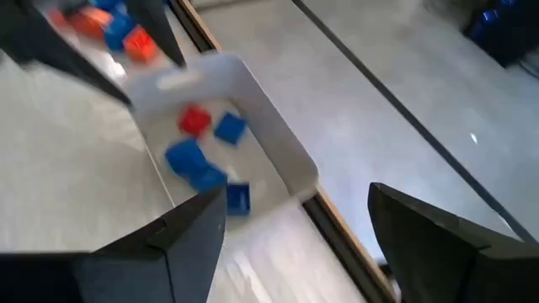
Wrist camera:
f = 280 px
jaw tips to the red block located at (195, 118) forward along the gripper's pointing direction:
9.2 inches
fingers to the blue block located at (229, 130) forward along the gripper's pointing direction:
9.1 inches
the blue block located at (229, 130) side relative to gripper (left/right):
Left
lateral gap from the gripper to the red block located at (195, 118):
Left by 4.0 inches
